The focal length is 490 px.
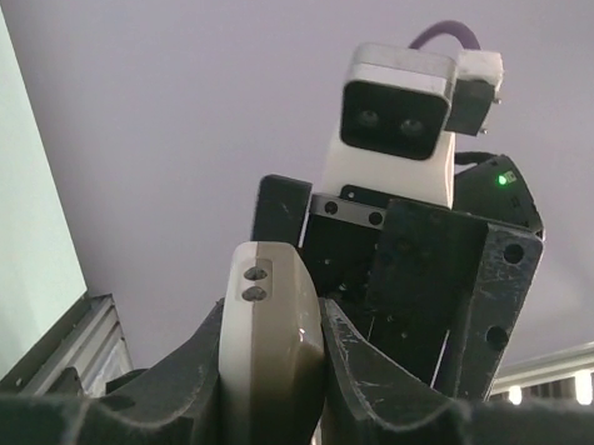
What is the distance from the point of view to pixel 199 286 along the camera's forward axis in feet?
2.595

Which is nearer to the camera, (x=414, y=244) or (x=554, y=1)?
(x=414, y=244)

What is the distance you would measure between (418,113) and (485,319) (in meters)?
0.086

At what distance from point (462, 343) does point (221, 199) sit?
61.0cm

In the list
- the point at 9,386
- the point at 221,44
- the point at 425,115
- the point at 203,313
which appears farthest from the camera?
the point at 203,313

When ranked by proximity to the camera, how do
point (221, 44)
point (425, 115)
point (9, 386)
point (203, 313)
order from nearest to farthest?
point (425, 115), point (9, 386), point (221, 44), point (203, 313)

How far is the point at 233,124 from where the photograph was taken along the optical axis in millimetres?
744

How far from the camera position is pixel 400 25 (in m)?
0.736

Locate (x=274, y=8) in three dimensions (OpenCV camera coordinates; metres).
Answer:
(-0.033, -0.312, 0.717)

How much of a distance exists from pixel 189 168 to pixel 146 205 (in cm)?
8.9

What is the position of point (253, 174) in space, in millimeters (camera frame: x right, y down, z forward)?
(-69, -74, 762)

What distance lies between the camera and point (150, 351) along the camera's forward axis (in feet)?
2.650

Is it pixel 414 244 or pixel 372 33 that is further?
pixel 372 33

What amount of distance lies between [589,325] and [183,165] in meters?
0.753

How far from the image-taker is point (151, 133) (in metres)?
0.736

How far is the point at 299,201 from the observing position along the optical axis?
0.208 meters

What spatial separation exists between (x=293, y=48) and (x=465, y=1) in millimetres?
265

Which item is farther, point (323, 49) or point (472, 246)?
point (323, 49)

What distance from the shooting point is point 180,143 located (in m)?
0.743

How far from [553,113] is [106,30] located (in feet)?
2.267

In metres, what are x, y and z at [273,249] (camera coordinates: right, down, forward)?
(-0.006, 0.007, 0.123)

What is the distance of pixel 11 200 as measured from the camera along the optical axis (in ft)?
1.789

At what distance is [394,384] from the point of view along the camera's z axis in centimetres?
8.2
